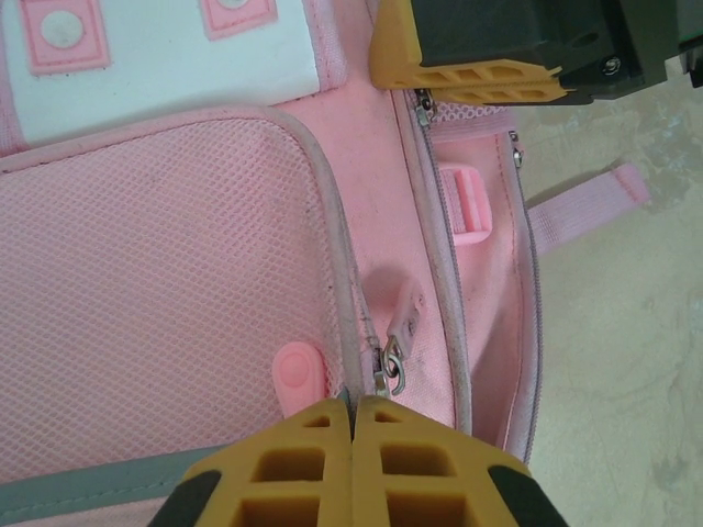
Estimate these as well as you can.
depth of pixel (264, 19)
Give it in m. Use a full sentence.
Looking through the camera, pixel (264, 19) is about 0.148 meters away.
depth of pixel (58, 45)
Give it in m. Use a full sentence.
Looking through the camera, pixel (58, 45) is about 0.142 meters away.
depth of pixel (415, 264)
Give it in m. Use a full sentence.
Looking through the camera, pixel (415, 264) is about 0.146 meters away.
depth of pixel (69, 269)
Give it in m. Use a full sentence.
Looking through the camera, pixel (69, 269) is about 0.130 meters away.
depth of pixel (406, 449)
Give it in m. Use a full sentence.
Looking through the camera, pixel (406, 449) is about 0.072 meters away.
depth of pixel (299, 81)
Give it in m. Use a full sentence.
Looking through the camera, pixel (299, 81) is about 0.148 meters away.
